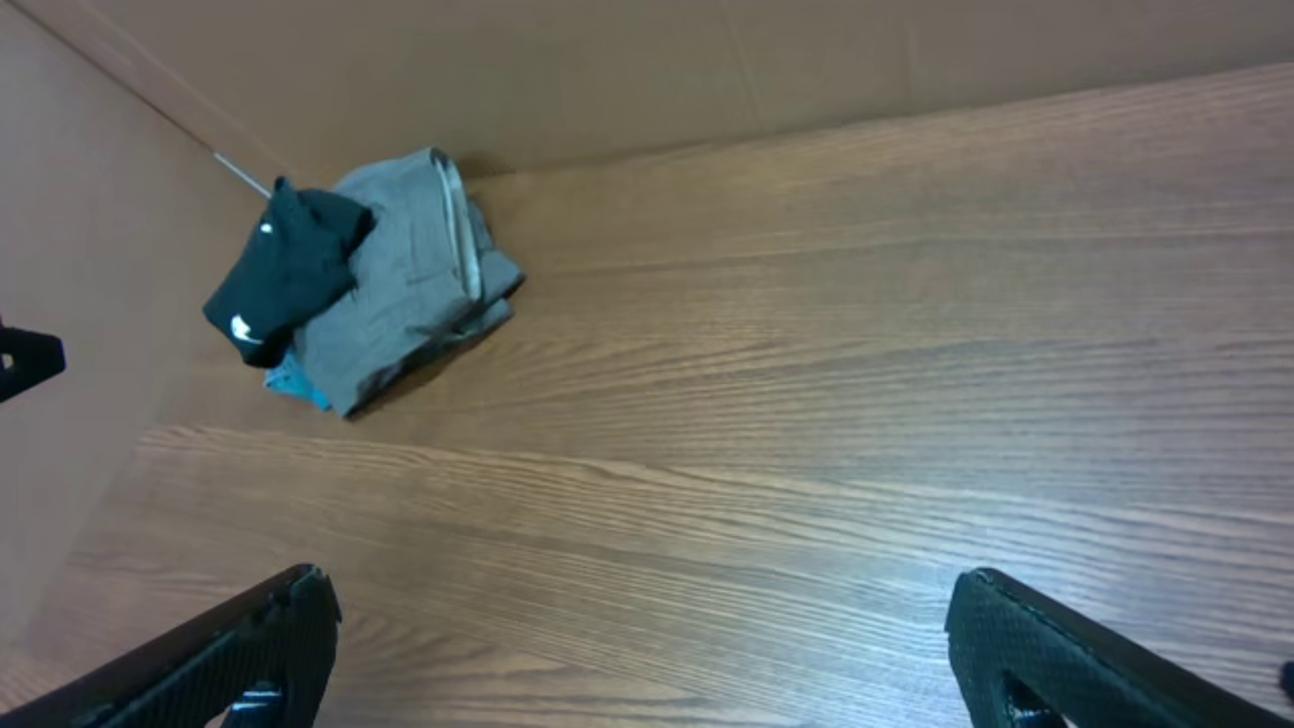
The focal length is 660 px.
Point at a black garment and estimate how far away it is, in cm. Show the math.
Position in the image: (290, 276)
Opposite edges: (243, 358), (337, 195)
Span in the image = sqrt((337 - 243)^2 + (358 - 195)^2) = 188 px
Real span ≈ 19.7 cm
Depth = focal length * real span / span in the image = 660 * 19.7 / 188 = 69.2 cm
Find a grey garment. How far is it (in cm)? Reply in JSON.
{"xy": [433, 271], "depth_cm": 67.2}
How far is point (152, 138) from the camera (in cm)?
87.6
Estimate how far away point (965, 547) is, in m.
0.43
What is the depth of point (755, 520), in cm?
49.3
